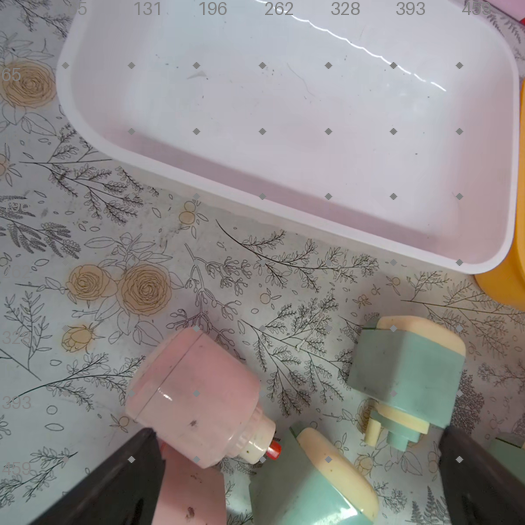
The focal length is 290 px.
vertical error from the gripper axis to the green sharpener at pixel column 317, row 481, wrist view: 9.1 centimeters down
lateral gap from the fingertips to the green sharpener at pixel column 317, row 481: 0.8 centimeters right
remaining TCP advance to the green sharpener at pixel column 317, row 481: 3.8 centimeters
